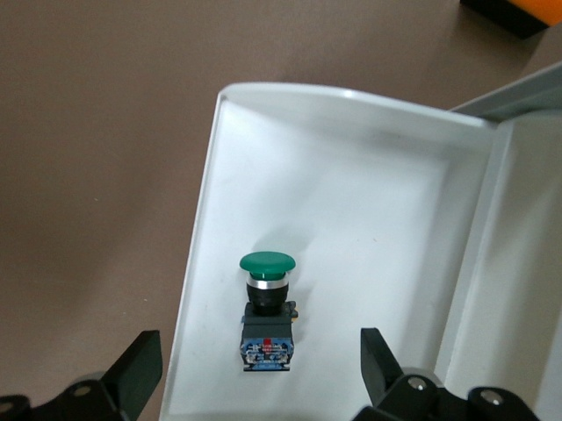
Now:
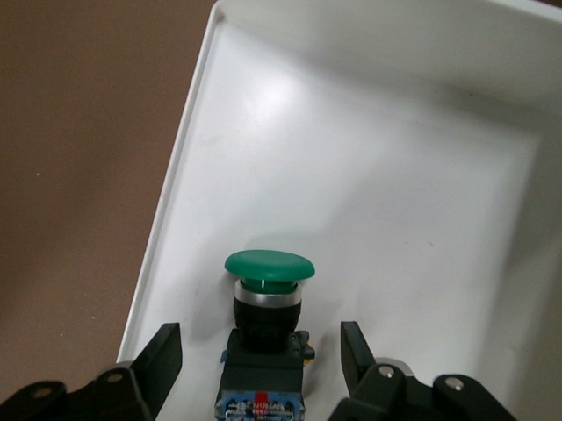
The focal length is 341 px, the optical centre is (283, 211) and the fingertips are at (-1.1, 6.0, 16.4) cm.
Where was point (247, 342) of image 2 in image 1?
[256, 310]
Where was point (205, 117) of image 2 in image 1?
[219, 166]
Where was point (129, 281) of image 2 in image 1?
[169, 273]
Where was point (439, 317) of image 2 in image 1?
[381, 287]
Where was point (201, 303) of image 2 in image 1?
[225, 287]
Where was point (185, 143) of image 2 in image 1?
[207, 185]
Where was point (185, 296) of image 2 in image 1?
[215, 284]
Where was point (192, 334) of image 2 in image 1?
[221, 307]
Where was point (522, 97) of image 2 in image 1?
[431, 138]
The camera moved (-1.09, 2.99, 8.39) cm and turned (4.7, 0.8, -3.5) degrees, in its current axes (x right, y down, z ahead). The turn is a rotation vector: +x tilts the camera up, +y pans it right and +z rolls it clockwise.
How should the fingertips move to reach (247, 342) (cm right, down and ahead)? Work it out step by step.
In image 1: (256, 310)
Lens distortion: small
Without the rotation = (256, 310) rotated by (-4.7, -0.8, 3.5) degrees = (243, 339)
Disparity in x = 243 - 247 = -4 px, too small to triangulate
Estimated depth ≈ 13.9 cm
Right of the camera = (x - centre x) × depth / focal length = (247 - 283) × 13.9 / 341 = -1.5 cm
Down from the camera = (y - centre y) × depth / focal length = (342 - 211) × 13.9 / 341 = 5.3 cm
Offset = (right, down, depth) - fingertips = (-1.5, 5.3, 13.9) - (-1.1, 6.0, 16.4) = (-0.4, -0.7, -2.5) cm
Would the fingertips close on that exact spot? yes
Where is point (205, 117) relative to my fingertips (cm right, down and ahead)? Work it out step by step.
In image 1: (219, 166)
Lens distortion: small
Without the rotation = (219, 166) rotated by (-4.7, -0.8, 3.5) degrees = (217, 190)
Disparity in y = 190 - 117 = 73 px
Pixels from centre = 190 - 211 = -21 px
Depth = (focal length × move down - pixels from centre × move ahead) / disparity = (341 × 2.99 - (-21) × 8.39) / 73 = (1019.59 - (-176.19)) / 73 = 1195.78 / 73 = 16.4 cm
Right of the camera = (x - centre x) × depth / focal length = (205 - 283) × 16.4 / 341 = -3.8 cm
Down from the camera = (y - centre y) × depth / focal length = (117 - 211) × 16.4 / 341 = -4.5 cm
Offset = (right, down, depth) - fingertips = (-3.8, -4.5, 16.4) - (-1.1, 6.0, 16.4) = (-2.7, -10.5, 0.0) cm
Would the fingertips close on that exact spot? no
